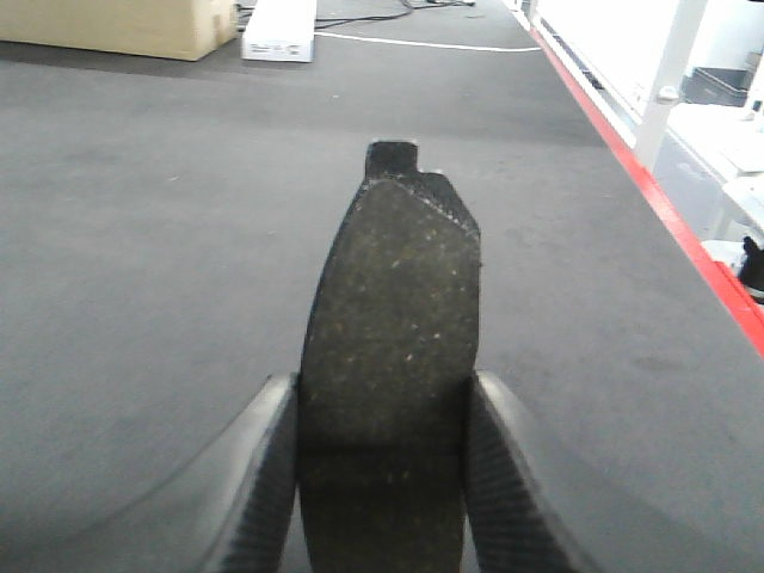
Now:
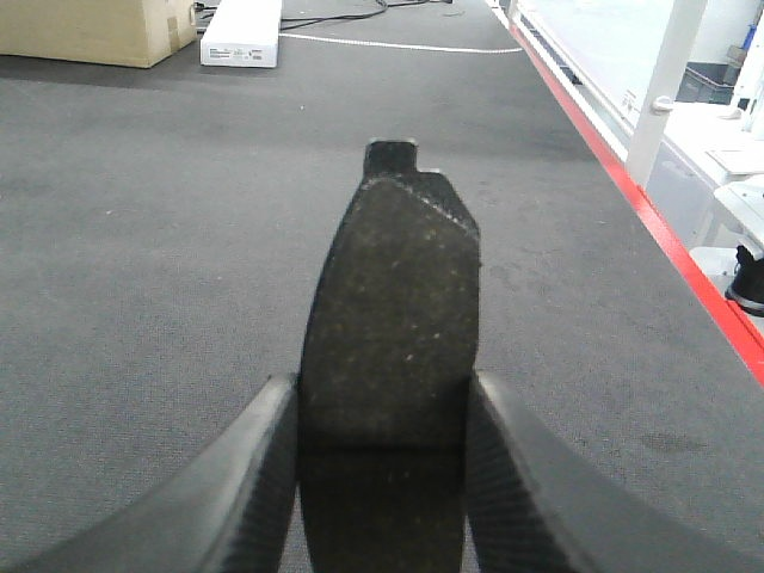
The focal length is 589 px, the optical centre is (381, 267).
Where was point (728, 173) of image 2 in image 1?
[739, 171]
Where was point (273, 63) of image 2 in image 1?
[309, 58]
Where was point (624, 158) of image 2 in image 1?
[632, 144]
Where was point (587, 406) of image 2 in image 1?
[587, 335]
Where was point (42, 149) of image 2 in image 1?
[109, 127]
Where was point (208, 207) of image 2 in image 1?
[257, 176]
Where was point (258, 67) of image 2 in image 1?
[295, 61]
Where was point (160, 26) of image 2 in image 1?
[206, 23]
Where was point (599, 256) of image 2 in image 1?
[604, 223]
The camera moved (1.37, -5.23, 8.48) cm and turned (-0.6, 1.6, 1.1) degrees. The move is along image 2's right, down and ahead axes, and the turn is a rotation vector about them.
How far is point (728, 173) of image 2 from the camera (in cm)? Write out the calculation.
Match in image 1: (739, 171)
Lens distortion: small
Without the rotation = (739, 171) rotated by (0.6, -1.6, -1.1) degrees = (716, 160)
Parallax in y = 160 − 173 = -13 px
Pixels from centre = 160 − 267 = -107 px
Depth = (focal length × move down − pixels from centre × move ahead) ÷ parallax = (589 × (-5.23) − (-107) × 8.48) ÷ (-13) = (-3080.47 − (-907.36)) ÷ (-13) = -2173.11 ÷ (-13) = 167.2 cm
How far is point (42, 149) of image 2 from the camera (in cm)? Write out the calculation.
Match in image 1: (109, 127)
Lens distortion: small
Without the rotation = (109, 127) rotated by (0.6, -1.6, -1.1) degrees = (85, 124)
Parallax in x = 85 − 42 = 43 px
Pixels from centre = 85 − 381 = -296 px
Depth = (focal length × move right − pixels from centre × move ahead) ÷ parallax = (589 × 1.37 − (-296) × 8.48) ÷ 43 = (806.93 − (-2510.08)) ÷ 43 = 3317.01 ÷ 43 = 77.1 cm
